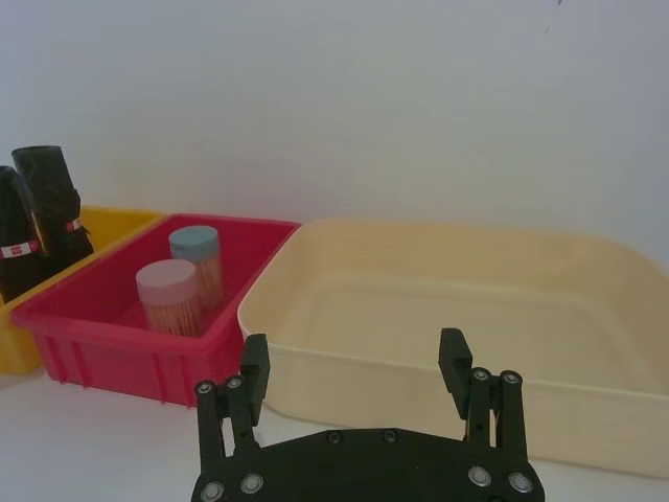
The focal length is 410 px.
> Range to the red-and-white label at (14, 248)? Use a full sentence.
From the viewpoint of this photo, the red-and-white label at (14, 248) is 16.0 in away.
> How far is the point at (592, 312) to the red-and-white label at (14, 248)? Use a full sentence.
The straight-line distance between the point at (592, 312) and the red-and-white label at (14, 248) is 24.0 in.
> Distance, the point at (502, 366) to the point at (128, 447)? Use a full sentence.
distance from the point at (502, 366) to the point at (128, 447) is roughly 12.4 in
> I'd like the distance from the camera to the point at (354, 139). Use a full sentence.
The point at (354, 139) appears at a camera distance of 20.2 in.
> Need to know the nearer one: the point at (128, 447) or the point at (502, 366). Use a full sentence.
Between the point at (128, 447) and the point at (502, 366), the one that comes first in depth is the point at (128, 447).
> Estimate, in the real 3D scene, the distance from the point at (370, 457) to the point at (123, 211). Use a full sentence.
The point at (370, 457) and the point at (123, 211) sit about 20.6 in from each other.
